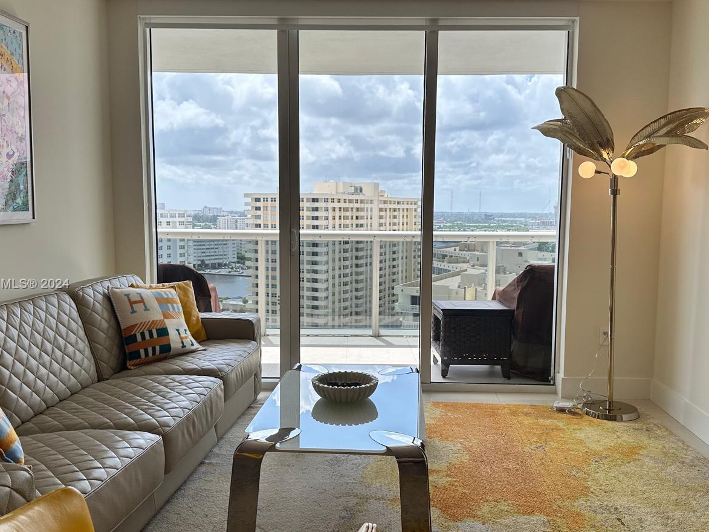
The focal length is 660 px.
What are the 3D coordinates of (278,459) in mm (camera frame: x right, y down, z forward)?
(-369, 938, 3179)

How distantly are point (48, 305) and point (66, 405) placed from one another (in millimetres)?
516

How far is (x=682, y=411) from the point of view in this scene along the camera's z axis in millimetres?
3807

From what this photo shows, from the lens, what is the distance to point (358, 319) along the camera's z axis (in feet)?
15.0

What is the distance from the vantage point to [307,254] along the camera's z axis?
448cm

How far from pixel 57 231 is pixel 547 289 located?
3.07 meters

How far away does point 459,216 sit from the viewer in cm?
441

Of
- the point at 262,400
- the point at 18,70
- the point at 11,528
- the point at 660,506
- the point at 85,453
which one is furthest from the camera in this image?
the point at 262,400

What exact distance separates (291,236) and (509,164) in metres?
1.53

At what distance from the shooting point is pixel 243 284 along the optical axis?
4.52 m

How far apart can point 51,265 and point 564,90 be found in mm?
3003

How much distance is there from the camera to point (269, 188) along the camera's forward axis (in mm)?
4439

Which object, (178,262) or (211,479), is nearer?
(211,479)

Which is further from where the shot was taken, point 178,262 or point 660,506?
point 178,262

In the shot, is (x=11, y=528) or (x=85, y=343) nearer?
(x=11, y=528)

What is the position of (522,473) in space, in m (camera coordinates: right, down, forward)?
(0.77, 0.96, 3.01)

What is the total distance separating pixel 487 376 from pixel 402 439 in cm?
237

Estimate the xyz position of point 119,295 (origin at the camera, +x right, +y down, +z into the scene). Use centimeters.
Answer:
(-120, 15, 340)

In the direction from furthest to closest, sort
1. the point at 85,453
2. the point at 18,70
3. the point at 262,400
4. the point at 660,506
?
the point at 262,400 → the point at 18,70 → the point at 660,506 → the point at 85,453

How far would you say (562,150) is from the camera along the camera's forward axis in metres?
4.36

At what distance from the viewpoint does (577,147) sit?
153 inches

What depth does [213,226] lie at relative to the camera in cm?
449

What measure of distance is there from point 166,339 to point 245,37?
2.10m
